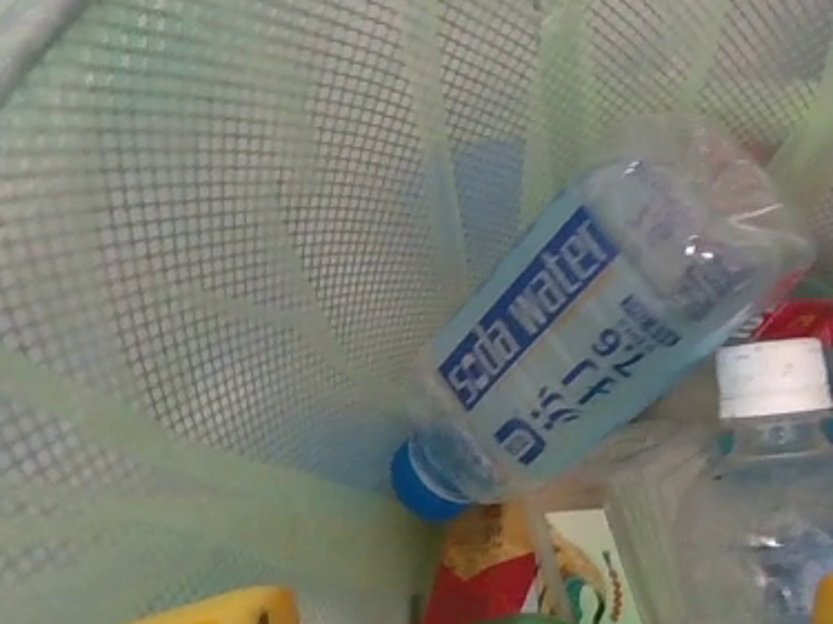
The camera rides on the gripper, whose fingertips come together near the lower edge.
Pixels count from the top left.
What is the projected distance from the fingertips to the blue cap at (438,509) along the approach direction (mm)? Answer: Approximately 164 mm
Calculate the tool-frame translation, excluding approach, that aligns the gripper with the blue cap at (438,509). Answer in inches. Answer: 1.5 in left, then 4.6 in down
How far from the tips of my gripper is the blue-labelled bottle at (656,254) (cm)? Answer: Approximately 13.0 cm
